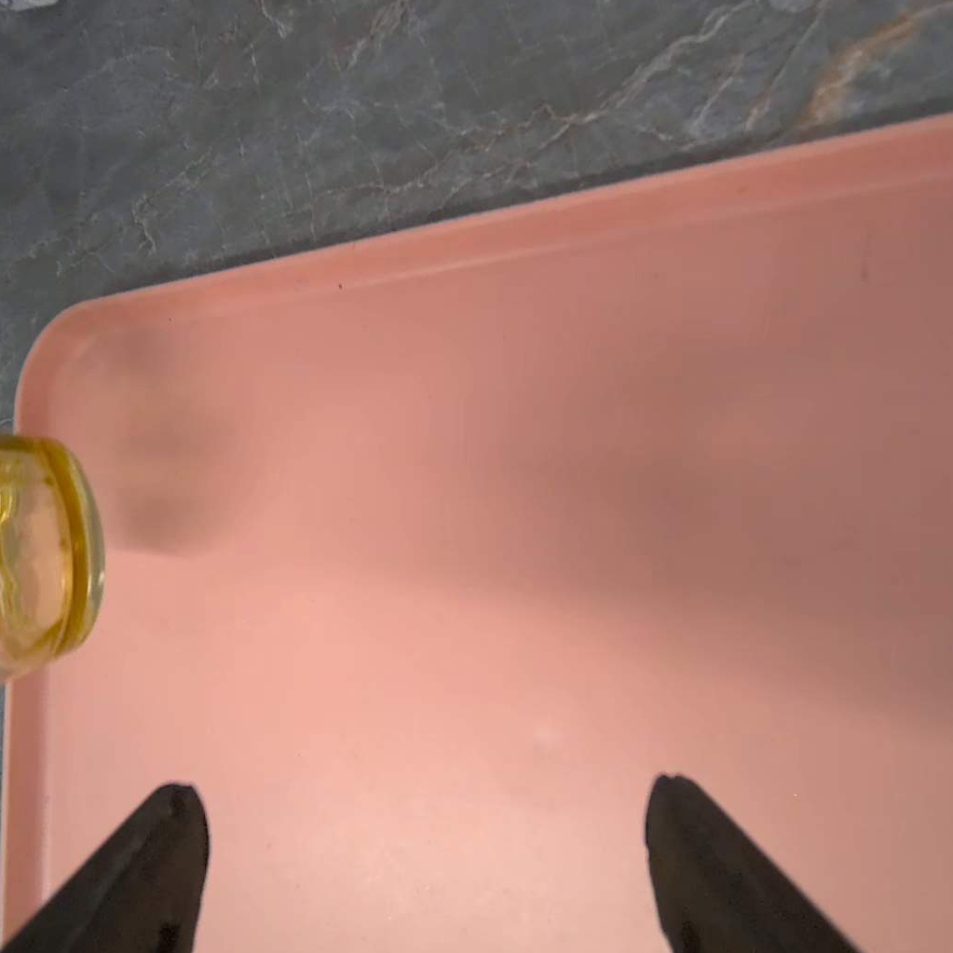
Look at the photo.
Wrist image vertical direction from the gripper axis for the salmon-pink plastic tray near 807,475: up
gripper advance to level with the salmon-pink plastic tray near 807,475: 7.0 centimetres
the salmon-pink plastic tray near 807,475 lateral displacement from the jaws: 9.5 centimetres right
